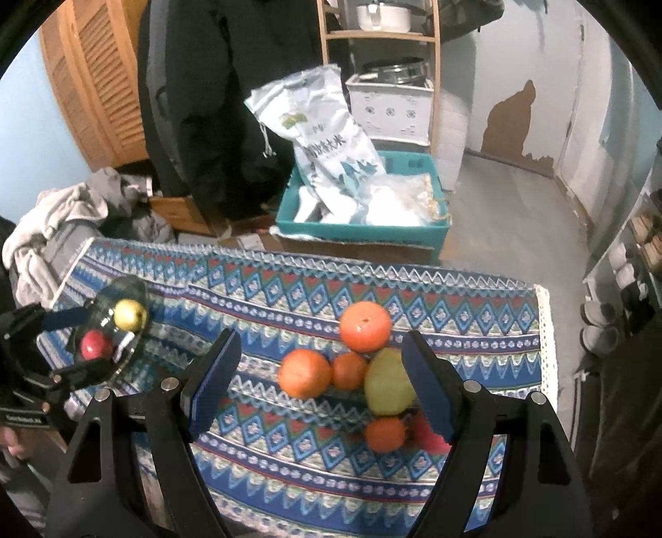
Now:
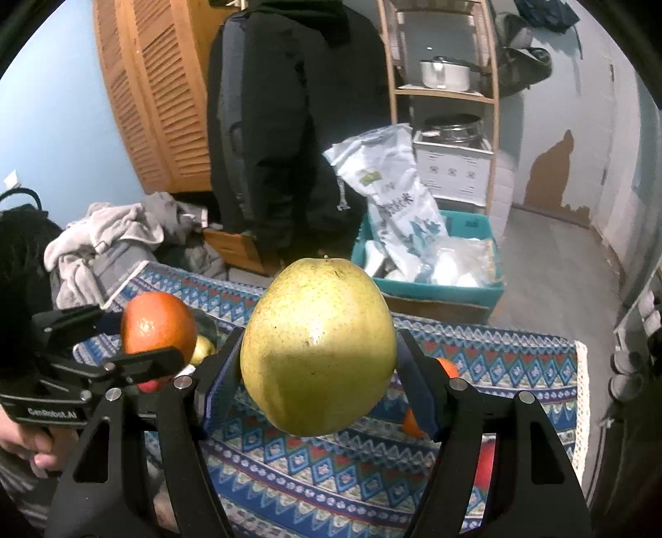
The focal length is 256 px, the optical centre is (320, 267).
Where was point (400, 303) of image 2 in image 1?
[334, 247]
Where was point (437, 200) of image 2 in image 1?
[374, 140]
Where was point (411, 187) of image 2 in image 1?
[343, 128]
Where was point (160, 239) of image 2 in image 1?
[105, 214]
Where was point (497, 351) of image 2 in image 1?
[438, 294]
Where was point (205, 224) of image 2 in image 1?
[150, 193]
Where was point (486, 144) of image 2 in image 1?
[428, 83]
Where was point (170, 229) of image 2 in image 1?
[115, 202]
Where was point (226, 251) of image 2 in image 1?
[172, 217]
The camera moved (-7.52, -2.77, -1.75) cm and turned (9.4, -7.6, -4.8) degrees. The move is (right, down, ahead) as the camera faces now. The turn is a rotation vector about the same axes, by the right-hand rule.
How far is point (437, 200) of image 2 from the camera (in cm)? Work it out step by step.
Same point in image 1: (374, 140)
Lens distortion: too large to triangulate
Estimated depth ≈ 66.9 cm
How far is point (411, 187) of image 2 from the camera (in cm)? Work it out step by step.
Same point in image 1: (343, 128)
Lens distortion: too large to triangulate
Estimated depth ≈ 58.5 cm
